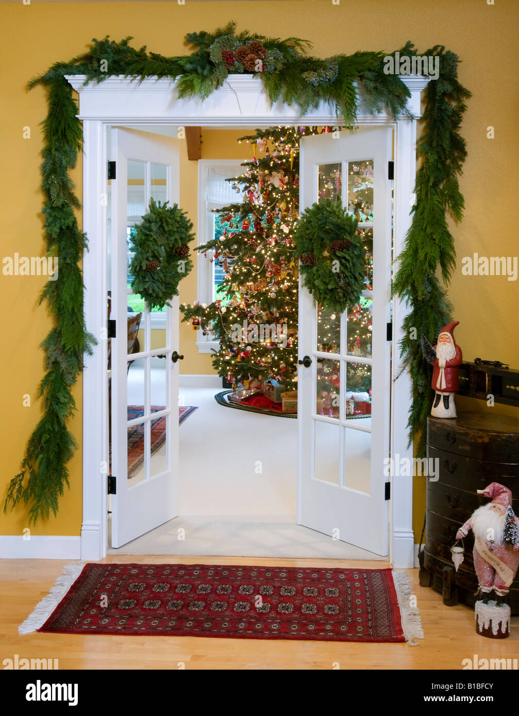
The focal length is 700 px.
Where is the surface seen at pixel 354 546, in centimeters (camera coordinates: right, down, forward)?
(52, 104, 385)

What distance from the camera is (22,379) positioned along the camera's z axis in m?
3.66

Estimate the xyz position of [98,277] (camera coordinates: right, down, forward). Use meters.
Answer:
(-0.83, -0.41, 3.57)

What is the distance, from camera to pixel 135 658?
8.79 ft

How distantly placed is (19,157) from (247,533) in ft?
7.90

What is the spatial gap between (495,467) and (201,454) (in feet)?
10.9

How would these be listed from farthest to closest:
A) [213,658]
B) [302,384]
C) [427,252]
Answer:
[302,384], [427,252], [213,658]

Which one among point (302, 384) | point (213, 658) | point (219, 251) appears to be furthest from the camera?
point (219, 251)

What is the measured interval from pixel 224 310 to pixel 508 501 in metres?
4.66

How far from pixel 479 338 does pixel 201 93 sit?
1853mm

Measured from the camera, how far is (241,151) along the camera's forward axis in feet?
30.0

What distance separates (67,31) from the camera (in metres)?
3.49

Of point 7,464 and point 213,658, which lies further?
point 7,464

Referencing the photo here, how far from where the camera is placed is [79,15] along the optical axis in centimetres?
349

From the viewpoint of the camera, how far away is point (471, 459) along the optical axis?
9.96 ft

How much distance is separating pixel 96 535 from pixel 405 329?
6.32 ft

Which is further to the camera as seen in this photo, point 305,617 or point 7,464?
point 7,464

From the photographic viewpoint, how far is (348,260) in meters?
3.64

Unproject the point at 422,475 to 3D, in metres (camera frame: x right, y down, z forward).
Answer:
(0.84, 0.61, 3.61)

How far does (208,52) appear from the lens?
134 inches

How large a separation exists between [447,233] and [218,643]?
85.3 inches

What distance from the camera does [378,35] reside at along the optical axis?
3.44m
